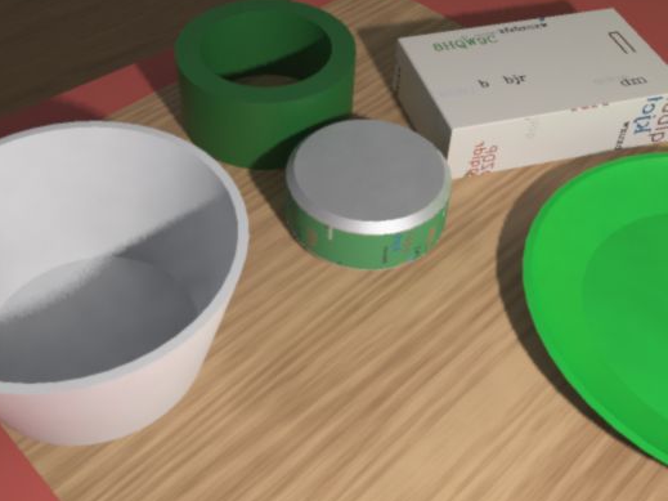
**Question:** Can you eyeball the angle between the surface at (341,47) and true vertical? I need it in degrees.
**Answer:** 90

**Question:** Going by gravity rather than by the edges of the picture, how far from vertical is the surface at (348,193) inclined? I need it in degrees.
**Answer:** 90

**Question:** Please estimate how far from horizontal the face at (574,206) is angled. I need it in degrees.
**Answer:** 31

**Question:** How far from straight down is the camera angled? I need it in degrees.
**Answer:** 42

